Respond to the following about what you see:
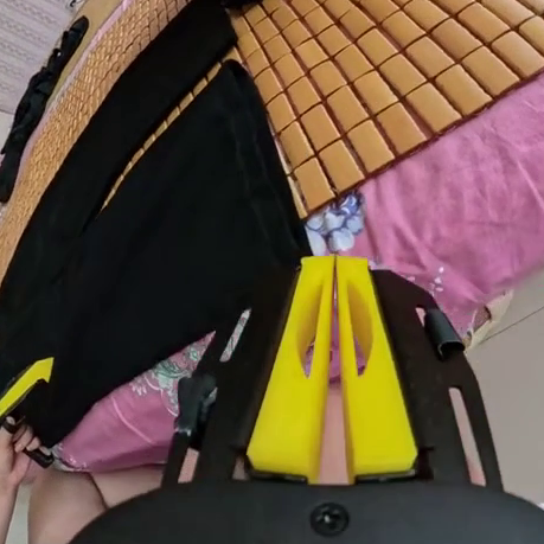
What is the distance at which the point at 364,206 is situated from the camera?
0.23m

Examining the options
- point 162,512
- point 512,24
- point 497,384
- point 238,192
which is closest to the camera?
point 162,512

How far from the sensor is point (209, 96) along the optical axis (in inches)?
13.59

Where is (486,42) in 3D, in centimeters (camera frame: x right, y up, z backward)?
(15.5, 17.5, -17.9)

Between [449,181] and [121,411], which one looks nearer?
[449,181]

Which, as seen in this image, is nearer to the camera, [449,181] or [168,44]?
[449,181]

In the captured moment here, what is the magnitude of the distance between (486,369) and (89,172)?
0.93 m

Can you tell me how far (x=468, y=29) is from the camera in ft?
0.62

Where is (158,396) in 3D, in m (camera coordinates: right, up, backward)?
(-0.130, -0.138, -0.355)

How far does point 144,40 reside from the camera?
1.792ft

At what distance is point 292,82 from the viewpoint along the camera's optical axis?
0.29 m

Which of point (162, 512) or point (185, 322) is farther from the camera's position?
point (185, 322)

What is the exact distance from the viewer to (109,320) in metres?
0.42

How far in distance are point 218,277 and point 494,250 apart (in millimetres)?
232

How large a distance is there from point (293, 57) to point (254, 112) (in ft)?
0.23

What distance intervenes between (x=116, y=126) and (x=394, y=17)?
1.480 ft

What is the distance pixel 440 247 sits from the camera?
8.02 inches

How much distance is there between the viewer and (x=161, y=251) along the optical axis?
0.36m

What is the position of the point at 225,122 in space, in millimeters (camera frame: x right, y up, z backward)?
(-51, 152, -323)

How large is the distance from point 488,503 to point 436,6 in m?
0.33

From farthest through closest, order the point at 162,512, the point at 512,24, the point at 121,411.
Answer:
the point at 121,411
the point at 512,24
the point at 162,512

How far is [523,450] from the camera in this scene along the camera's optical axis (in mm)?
572

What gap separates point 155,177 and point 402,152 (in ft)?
0.93
